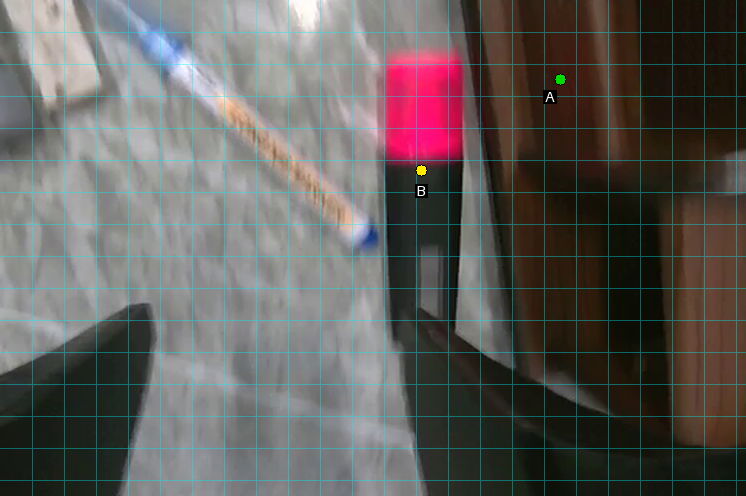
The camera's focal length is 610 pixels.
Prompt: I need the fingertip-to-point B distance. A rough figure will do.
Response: 86 mm

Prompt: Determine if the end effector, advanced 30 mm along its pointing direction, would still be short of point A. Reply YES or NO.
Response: YES

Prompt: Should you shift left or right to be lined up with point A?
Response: right

